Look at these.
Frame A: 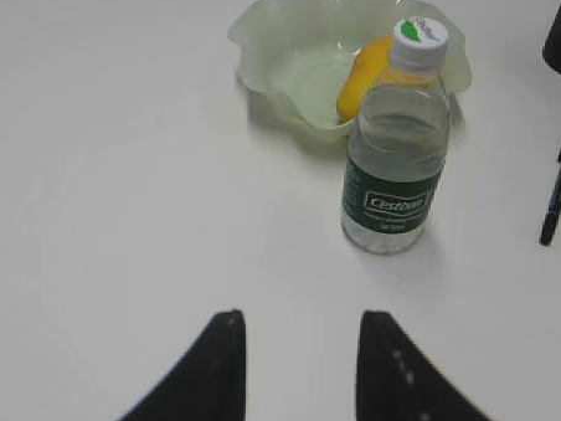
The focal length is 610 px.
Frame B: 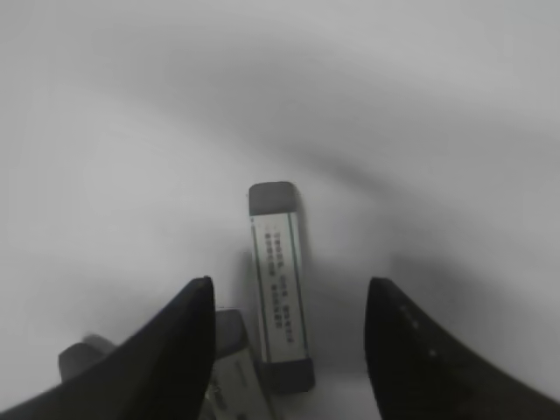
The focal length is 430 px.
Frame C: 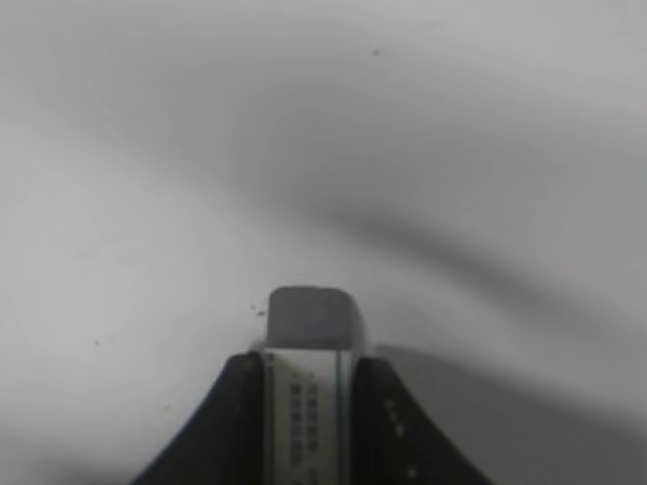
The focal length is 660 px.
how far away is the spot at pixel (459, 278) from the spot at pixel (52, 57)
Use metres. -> 0.095 metres
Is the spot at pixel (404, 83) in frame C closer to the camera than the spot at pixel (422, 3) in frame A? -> yes
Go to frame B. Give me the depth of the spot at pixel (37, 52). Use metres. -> 0.161 metres
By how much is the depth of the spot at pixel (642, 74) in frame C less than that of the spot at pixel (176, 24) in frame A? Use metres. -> 0.501 metres
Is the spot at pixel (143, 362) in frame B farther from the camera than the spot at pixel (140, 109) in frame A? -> no
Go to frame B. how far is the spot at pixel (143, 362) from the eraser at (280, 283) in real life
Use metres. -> 0.071 metres
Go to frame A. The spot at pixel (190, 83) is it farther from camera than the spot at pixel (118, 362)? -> yes
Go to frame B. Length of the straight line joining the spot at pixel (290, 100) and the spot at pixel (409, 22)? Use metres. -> 0.051 metres
